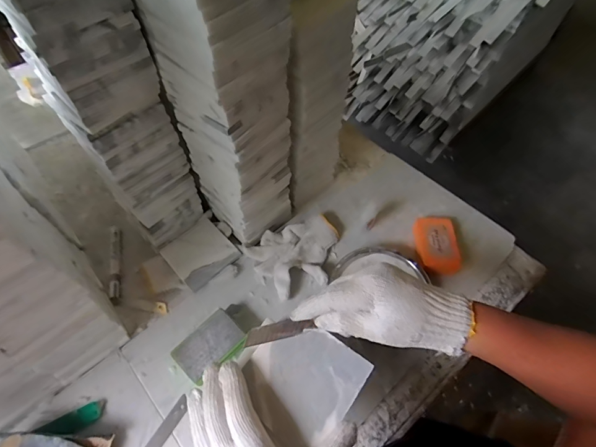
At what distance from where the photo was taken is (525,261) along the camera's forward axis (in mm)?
640

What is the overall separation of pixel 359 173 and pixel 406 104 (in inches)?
45.50

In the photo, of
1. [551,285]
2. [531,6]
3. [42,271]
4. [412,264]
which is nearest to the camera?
[42,271]

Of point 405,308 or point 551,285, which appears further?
point 551,285

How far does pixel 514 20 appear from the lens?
140.9 centimetres

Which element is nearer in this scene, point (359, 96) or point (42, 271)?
point (42, 271)

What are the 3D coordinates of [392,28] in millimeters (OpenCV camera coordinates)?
(417, -870, 1591)

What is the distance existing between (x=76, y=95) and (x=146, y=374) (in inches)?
14.95

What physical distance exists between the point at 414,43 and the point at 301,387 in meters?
1.625

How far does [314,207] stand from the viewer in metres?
0.667

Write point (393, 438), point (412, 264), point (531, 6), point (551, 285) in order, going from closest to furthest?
point (393, 438), point (412, 264), point (531, 6), point (551, 285)

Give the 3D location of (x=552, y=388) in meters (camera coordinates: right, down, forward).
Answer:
(0.223, 0.144, 0.316)

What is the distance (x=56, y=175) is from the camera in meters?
0.736

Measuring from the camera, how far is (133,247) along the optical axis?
2.118ft

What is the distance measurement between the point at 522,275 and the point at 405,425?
332 millimetres

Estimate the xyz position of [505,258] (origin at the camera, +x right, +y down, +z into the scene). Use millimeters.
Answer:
(362, 61, 630)

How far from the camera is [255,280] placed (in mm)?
587

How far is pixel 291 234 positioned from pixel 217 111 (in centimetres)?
28.5

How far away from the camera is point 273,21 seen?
33.7cm

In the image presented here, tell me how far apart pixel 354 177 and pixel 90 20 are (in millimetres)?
510

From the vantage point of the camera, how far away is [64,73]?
0.354m

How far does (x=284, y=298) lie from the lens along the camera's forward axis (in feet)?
1.838

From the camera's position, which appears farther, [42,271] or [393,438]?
[393,438]
